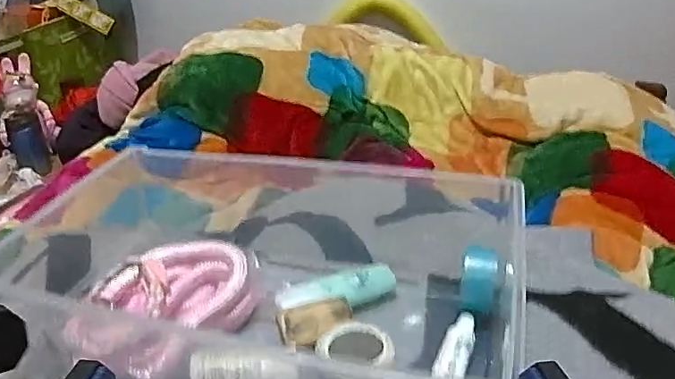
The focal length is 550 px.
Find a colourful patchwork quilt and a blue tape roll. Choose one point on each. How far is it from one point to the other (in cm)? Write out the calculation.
Colourful patchwork quilt: at (604, 161), depth ≈ 63.3 cm
Blue tape roll: at (481, 282), depth ≈ 28.7 cm
Difference across the image ≈ 30.3 cm
Depth difference = 63.3 − 28.7 = 34.6 cm
Total distance = √(difference across the image² + depth difference²) = √(30.3² + 34.6²) = 46.0 cm
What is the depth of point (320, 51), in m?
0.858
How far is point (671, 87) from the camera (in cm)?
149.5
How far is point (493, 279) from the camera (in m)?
0.286
